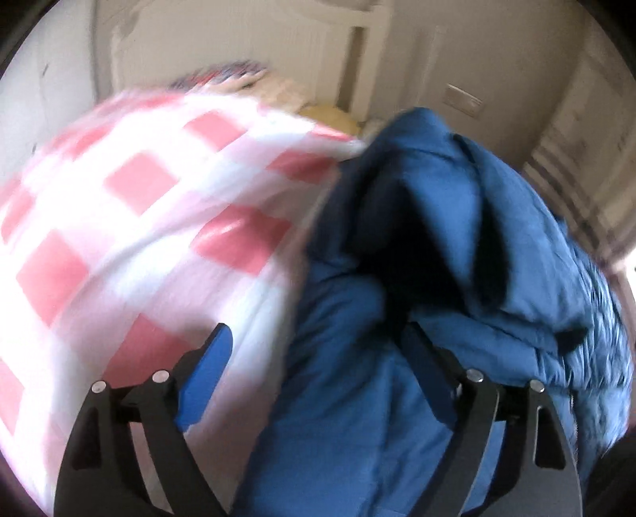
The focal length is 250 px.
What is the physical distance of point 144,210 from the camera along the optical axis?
16.3cm

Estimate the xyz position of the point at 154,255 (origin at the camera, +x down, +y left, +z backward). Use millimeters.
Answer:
(-3, 117, -148)

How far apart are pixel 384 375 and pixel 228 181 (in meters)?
0.20

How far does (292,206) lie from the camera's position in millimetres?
203

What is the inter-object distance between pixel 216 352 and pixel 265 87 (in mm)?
810

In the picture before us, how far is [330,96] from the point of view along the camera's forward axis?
0.78 m

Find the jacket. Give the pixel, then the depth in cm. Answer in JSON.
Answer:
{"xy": [474, 348], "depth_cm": 10.4}

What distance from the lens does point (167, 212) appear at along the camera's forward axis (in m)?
0.17

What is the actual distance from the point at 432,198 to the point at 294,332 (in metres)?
0.10

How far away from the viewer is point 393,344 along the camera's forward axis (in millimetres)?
120

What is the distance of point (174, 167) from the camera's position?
194 millimetres

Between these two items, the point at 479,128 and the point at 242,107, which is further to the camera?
the point at 479,128

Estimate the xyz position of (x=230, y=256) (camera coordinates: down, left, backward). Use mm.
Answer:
(-3, 60, -163)

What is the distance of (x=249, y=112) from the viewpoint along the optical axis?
27.4cm

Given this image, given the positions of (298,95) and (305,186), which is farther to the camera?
(298,95)

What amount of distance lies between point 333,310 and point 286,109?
2.363ft

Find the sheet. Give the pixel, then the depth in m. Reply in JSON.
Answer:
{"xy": [139, 223], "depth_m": 0.157}

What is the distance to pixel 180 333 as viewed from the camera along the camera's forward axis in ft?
0.41

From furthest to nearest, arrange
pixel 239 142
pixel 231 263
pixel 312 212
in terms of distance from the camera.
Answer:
pixel 239 142 → pixel 312 212 → pixel 231 263
